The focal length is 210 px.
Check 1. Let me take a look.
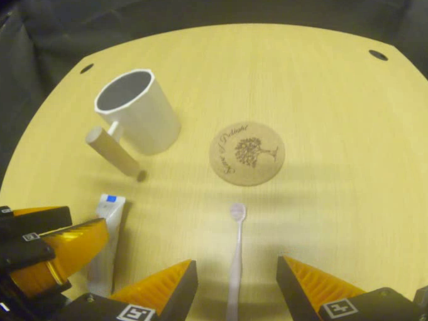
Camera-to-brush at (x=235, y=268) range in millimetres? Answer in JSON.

{"result_mm": 153}

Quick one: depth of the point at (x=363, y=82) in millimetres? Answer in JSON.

{"result_mm": 247}

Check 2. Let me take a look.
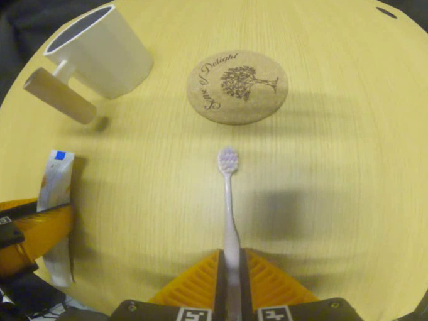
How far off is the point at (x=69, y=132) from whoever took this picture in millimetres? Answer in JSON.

{"result_mm": 174}

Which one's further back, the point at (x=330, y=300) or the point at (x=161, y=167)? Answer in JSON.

{"result": "point at (x=161, y=167)"}

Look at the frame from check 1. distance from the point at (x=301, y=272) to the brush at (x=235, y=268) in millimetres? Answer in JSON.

{"result_mm": 66}

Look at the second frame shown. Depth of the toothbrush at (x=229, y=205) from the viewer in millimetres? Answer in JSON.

{"result_mm": 128}

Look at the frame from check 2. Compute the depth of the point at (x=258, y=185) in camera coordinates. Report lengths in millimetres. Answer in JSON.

{"result_mm": 129}

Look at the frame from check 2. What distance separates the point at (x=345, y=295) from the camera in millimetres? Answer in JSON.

{"result_mm": 97}

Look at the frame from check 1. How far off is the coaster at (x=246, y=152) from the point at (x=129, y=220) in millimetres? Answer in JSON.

{"result_mm": 152}

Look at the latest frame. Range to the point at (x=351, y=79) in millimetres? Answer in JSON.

{"result_mm": 138}

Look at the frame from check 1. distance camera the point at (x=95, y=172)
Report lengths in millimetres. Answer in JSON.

{"result_mm": 243}

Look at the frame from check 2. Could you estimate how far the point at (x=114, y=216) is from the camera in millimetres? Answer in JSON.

{"result_mm": 142}

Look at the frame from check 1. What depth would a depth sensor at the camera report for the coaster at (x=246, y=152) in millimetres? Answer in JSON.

{"result_mm": 209}

